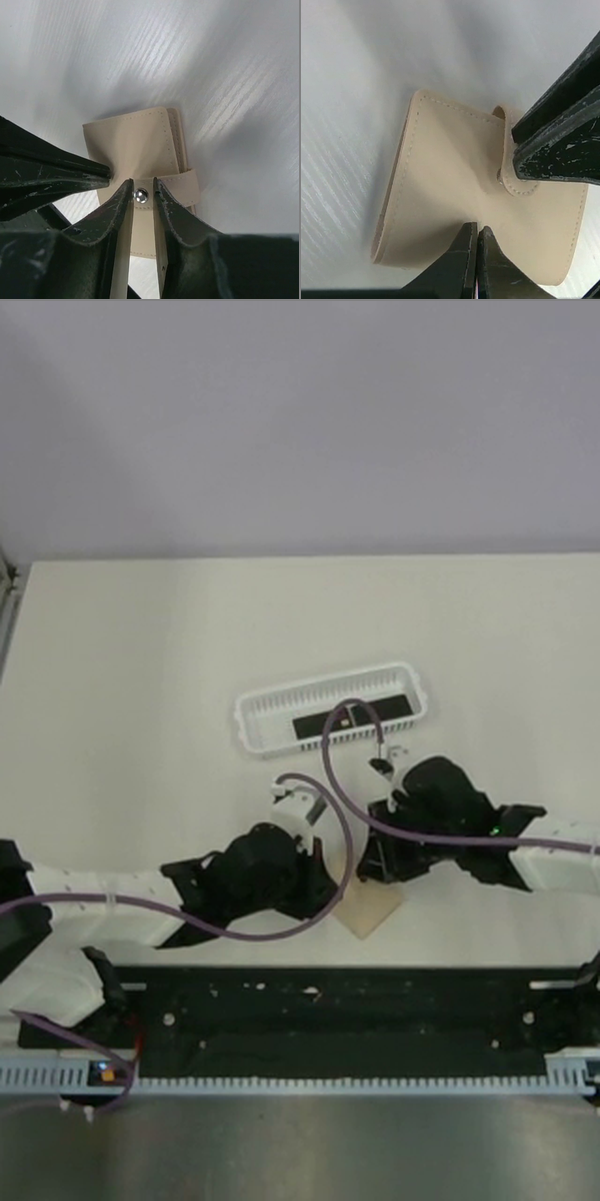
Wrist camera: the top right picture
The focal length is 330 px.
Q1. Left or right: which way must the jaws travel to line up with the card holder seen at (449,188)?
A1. left

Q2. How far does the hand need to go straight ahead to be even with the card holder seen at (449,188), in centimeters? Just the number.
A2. 1.2

